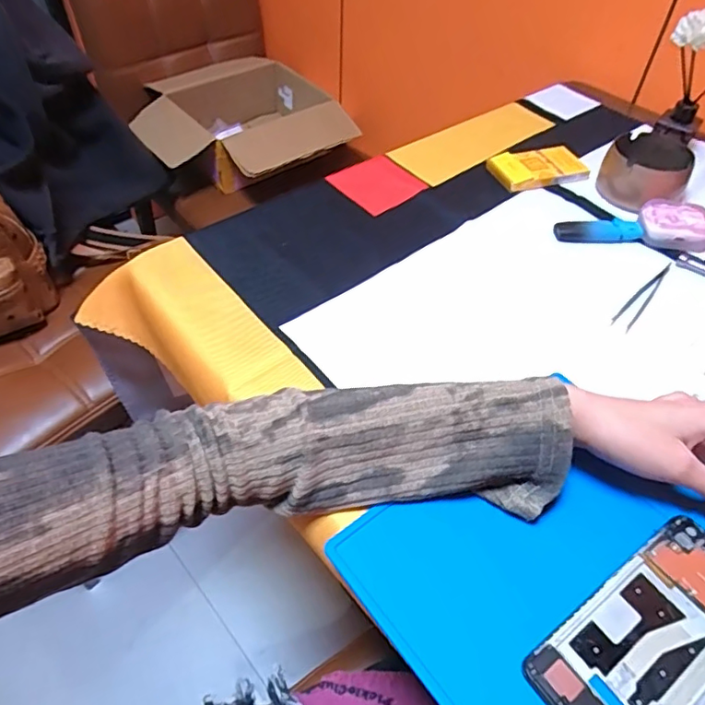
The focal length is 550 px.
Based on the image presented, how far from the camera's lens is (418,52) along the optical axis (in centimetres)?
127.9

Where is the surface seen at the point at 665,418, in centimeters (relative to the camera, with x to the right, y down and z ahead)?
(19.2, 4.1, 34.0)

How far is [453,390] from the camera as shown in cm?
34.7

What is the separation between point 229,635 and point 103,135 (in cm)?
94.0

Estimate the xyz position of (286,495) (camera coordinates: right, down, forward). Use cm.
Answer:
(-4.2, 9.1, 35.1)

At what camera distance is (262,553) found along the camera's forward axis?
108.8cm

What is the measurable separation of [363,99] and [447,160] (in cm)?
80.7

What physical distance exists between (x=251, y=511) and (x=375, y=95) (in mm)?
1000

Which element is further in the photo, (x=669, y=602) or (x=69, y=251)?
(x=69, y=251)

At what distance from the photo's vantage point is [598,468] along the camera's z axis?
377 mm

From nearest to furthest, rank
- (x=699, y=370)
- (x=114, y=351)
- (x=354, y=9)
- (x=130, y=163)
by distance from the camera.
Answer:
(x=699, y=370) < (x=114, y=351) < (x=130, y=163) < (x=354, y=9)

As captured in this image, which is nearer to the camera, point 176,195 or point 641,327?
point 641,327

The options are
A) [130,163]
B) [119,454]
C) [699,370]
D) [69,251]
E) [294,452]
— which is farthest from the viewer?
[130,163]

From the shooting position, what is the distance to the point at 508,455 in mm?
343

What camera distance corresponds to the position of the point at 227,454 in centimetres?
32.9

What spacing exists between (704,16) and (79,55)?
2.937 ft

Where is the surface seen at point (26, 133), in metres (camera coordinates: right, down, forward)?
(-0.472, -0.317, 0.798)

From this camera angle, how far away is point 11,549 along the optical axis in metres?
0.240

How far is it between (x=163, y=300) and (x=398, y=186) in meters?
0.279

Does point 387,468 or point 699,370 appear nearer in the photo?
point 387,468

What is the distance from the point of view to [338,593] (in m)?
1.058

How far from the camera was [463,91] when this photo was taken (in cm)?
136.6

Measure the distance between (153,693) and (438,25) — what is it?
1439mm
